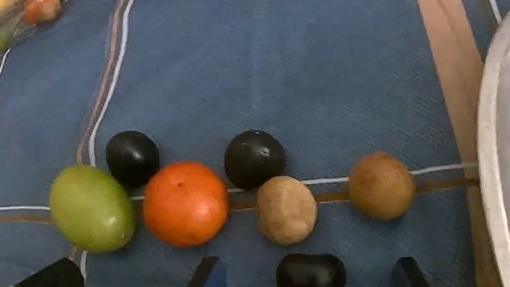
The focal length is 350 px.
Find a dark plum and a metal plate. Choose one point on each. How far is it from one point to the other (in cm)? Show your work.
Dark plum: pixel (311, 284), depth ≈ 11.5 cm
Metal plate: pixel (492, 126), depth ≈ 10.7 cm
Offset in the image plane ≈ 8.4 cm
Depth offset = 11.5 − 10.7 = 0.8 cm
Total distance = √(offset in the image plane² + depth offset²) = √(8.4² + 0.8²) = 8.4 cm
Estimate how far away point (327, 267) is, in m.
0.116
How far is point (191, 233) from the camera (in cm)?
12.7
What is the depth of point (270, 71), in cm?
16.6
